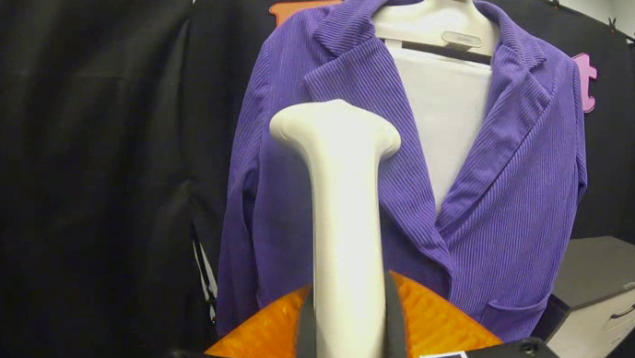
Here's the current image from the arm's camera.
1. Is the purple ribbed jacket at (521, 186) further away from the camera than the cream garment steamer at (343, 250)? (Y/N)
Y.
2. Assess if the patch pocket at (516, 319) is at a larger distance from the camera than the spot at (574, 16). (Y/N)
N.
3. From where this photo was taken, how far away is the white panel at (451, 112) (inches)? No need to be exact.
11 inches.
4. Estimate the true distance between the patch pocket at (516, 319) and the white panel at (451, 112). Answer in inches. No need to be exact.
12 inches.
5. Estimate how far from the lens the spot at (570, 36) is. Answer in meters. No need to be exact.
0.78 meters.
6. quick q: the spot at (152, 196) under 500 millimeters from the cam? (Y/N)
N.
